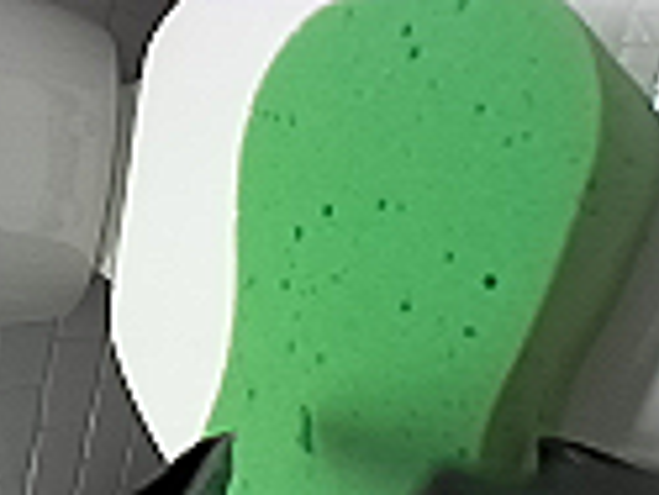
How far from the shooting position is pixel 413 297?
0.133 metres

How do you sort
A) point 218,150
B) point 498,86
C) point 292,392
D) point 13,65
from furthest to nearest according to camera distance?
1. point 13,65
2. point 218,150
3. point 292,392
4. point 498,86

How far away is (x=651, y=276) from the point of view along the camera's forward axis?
0.128 meters

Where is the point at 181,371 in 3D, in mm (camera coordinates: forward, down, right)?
(302, 83, -99)

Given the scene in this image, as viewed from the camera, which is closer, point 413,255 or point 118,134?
point 413,255

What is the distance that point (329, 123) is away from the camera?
0.536ft

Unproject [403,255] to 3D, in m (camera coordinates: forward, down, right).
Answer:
(0.137, 0.002, 0.022)

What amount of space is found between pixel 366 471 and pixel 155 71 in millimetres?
326

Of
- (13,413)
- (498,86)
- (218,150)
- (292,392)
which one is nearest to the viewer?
(498,86)

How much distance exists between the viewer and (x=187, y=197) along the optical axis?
1.007 ft

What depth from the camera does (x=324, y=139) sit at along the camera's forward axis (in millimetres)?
164

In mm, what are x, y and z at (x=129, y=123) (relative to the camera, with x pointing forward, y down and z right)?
(484, -133, -216)

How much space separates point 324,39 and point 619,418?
15.2cm

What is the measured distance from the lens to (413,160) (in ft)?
0.453

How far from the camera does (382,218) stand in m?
0.144

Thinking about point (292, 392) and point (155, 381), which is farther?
point (155, 381)

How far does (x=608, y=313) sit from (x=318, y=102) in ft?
0.373

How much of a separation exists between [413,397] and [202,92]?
24.9cm

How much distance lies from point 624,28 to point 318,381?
0.141 metres

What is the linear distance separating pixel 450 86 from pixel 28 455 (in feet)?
2.789

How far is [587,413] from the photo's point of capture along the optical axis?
0.135 meters

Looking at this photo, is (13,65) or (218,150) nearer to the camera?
(218,150)

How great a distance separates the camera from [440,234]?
0.425 ft
